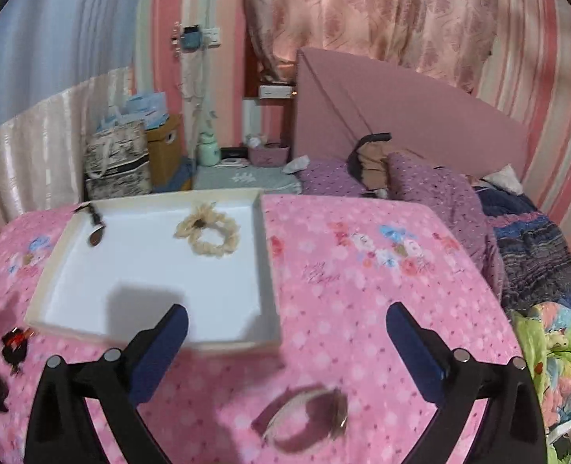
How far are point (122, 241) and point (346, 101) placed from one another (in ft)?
3.353

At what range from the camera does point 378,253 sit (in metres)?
0.318

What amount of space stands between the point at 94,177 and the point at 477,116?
1.976 metres

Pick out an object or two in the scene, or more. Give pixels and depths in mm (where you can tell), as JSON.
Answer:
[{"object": "cream bead bracelet", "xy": [209, 231]}, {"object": "blurred dark bangle", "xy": [308, 415]}, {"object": "green blanket", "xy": [556, 369]}, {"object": "dark cord", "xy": [95, 234]}, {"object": "scrunchie", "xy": [13, 346]}, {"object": "white shallow box", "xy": [269, 251], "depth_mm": 275}]

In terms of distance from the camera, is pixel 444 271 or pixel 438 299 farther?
pixel 444 271

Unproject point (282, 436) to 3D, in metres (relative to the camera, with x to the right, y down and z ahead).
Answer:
(-0.003, 0.181, 0.158)

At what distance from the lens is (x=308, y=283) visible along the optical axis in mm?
280

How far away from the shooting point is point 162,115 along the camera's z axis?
913 mm

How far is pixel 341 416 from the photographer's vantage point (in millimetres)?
146

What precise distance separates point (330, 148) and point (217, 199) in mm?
840

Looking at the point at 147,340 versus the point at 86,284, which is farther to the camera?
the point at 86,284

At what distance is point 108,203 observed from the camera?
0.329 metres

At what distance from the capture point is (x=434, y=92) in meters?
0.955

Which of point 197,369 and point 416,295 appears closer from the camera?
point 197,369

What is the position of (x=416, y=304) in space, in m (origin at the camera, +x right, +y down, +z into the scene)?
(0.163, 0.090, 0.261)

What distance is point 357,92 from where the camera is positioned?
3.071 ft

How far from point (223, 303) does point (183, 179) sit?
939mm

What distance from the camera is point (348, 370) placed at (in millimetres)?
207
